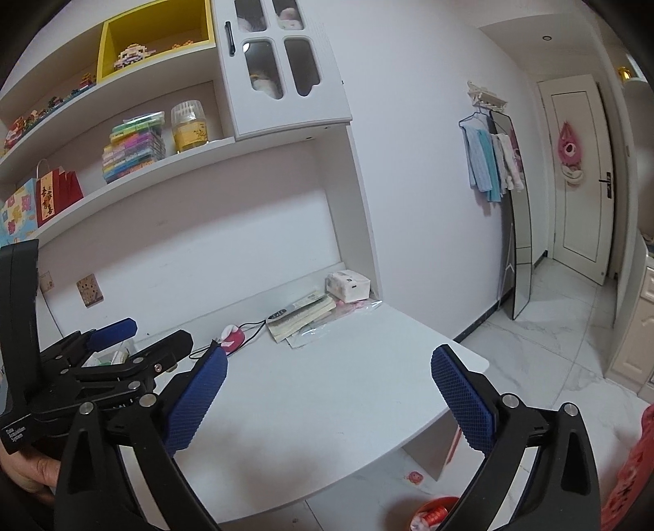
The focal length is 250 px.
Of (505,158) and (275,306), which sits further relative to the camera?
(505,158)

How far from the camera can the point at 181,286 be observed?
668 mm

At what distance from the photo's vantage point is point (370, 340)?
60.2 cm

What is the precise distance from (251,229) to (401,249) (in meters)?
0.606

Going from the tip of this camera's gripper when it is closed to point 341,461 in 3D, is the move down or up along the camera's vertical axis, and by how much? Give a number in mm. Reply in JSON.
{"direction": "down", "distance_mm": 259}

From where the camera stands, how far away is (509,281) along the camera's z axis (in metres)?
1.589

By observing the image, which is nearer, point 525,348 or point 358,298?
point 358,298

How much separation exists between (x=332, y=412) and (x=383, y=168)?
2.728 ft

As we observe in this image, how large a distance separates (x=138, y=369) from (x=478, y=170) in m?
1.429

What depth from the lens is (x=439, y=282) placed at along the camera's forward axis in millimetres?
1178

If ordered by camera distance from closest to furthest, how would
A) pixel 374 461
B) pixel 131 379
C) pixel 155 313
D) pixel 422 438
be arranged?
pixel 131 379 → pixel 374 461 → pixel 155 313 → pixel 422 438

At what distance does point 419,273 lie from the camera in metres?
1.093

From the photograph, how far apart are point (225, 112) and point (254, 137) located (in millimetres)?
128

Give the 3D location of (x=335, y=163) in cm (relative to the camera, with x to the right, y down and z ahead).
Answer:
(2.7, -32.2, 66.9)

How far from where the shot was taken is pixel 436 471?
2.223 feet

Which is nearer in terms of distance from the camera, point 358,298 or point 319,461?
point 319,461

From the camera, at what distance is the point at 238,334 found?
71.2 cm

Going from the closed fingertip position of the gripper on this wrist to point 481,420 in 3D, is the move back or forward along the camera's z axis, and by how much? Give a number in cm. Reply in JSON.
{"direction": "back", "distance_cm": 6.4}

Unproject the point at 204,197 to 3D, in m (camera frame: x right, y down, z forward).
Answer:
(-0.345, -0.226, 0.637)

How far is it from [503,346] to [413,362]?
1.228 m

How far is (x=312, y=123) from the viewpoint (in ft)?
1.653

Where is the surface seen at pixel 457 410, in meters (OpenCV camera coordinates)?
(0.054, 0.055, 0.083)

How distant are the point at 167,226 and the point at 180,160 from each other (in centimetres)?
26.1

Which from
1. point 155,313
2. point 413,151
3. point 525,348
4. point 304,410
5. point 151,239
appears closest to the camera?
point 304,410

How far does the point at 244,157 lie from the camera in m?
0.654

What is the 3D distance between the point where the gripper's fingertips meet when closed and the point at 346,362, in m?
0.452

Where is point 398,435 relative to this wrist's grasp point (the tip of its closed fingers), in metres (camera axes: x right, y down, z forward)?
(0.119, 0.227, 0.219)
